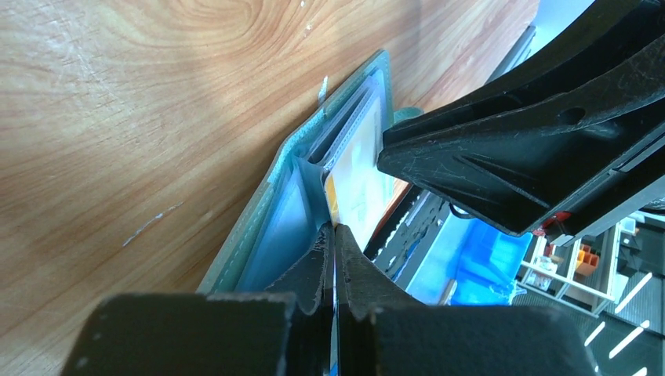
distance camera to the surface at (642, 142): 121 mm
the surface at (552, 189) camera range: 151 mm
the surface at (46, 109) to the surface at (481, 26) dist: 321 mm
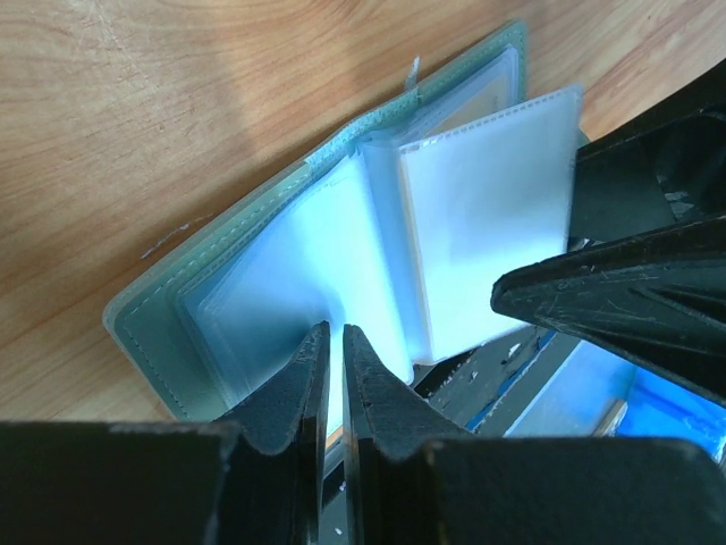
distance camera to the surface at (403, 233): 147 mm
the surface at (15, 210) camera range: 84 mm
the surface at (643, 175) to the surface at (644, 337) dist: 49 mm
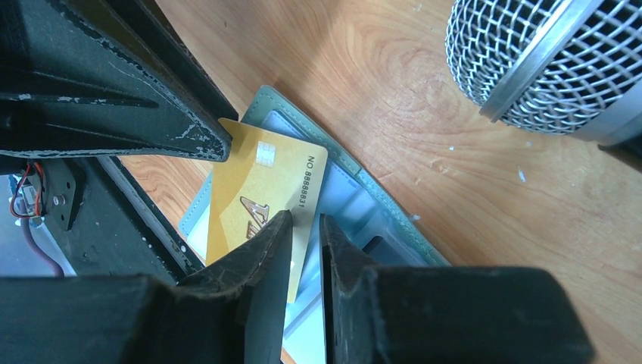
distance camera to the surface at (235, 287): 66 mm
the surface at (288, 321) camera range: 165 mm
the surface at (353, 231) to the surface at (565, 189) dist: 78 mm
